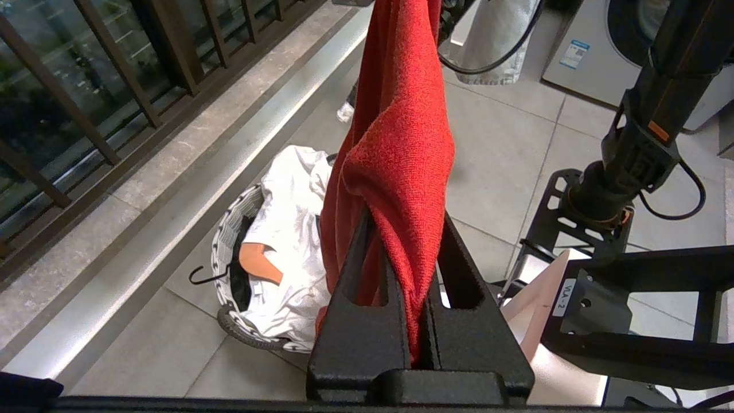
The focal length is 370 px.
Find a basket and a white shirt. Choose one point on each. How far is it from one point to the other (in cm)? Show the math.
Basket: pixel (229, 229), depth ≈ 78.3 cm
White shirt: pixel (286, 229), depth ≈ 76.9 cm
Difference across the image ≈ 12.5 cm
Depth difference = 78.3 - 76.9 = 1.4 cm
Total distance = √(difference across the image² + depth difference²) = √(12.5² + 1.4²) = 12.6 cm
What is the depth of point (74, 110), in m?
0.698
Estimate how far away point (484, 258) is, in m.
1.145
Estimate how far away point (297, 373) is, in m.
0.953
